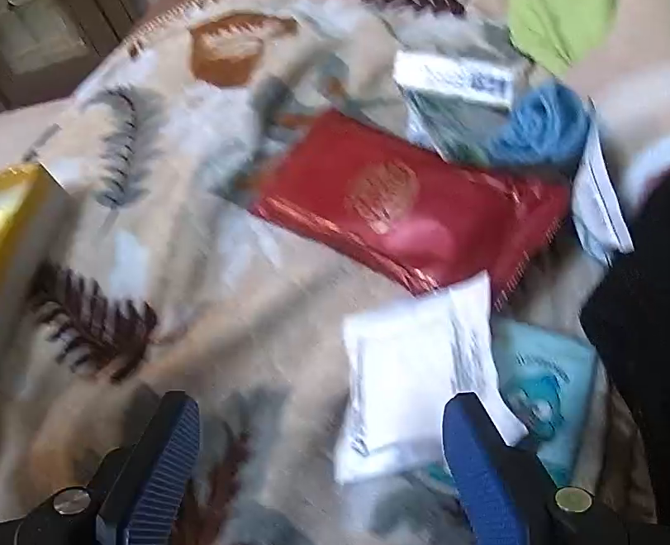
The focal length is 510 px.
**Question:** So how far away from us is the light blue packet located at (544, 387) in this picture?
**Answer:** 0.192 meters.

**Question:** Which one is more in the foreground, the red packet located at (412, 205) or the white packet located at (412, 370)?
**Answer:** The white packet is closer.

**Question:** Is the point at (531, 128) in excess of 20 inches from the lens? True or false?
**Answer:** False.

